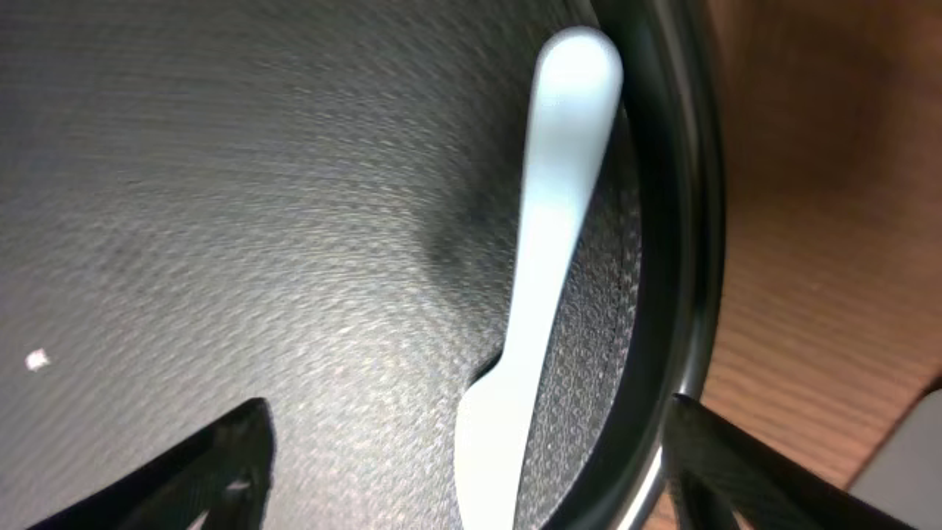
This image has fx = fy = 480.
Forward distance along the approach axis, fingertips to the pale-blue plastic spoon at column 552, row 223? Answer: 6.3 cm.
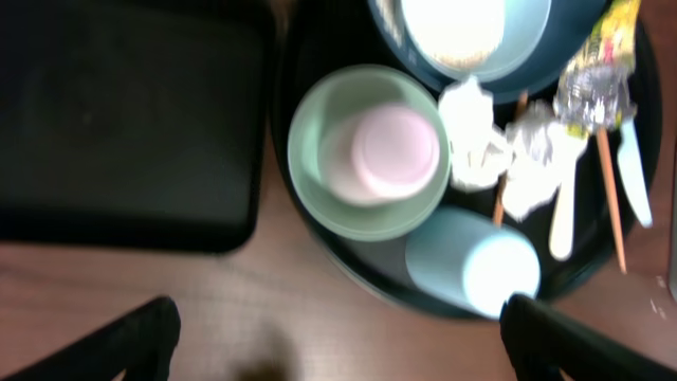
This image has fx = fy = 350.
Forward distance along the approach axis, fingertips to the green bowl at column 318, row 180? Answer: 15.7 cm.
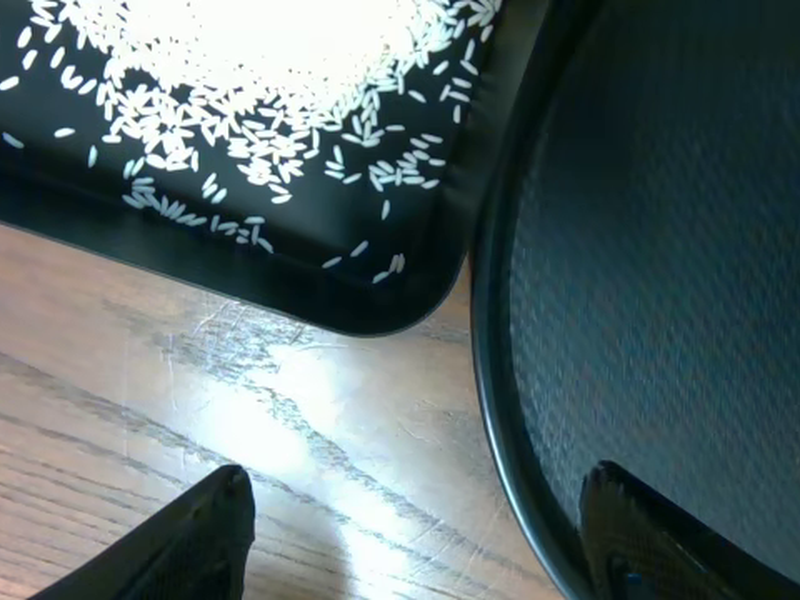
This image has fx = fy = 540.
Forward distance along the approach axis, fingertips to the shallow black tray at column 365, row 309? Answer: 8.3 cm.
